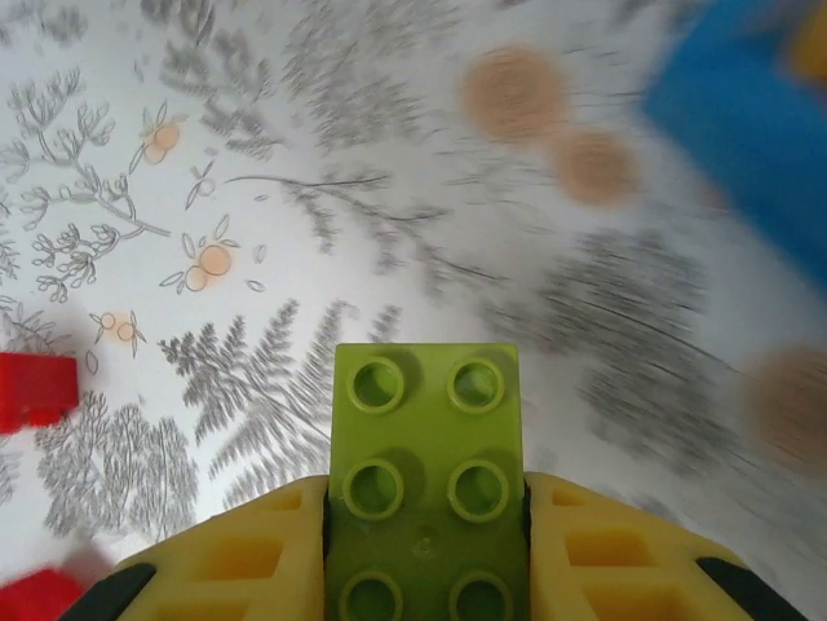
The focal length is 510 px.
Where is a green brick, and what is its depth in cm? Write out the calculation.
Pixel: (427, 414)
Opposite edges: (330, 482), (522, 482)
Size in pixels = 522 - 330 = 192 px
Physical size ≈ 3.0 cm
Distance = focal length × physical size / size in pixels = 510 × 3.0 / 192 = 8.0 cm
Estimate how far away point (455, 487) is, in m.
0.079
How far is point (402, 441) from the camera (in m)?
0.079
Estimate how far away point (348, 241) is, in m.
0.188
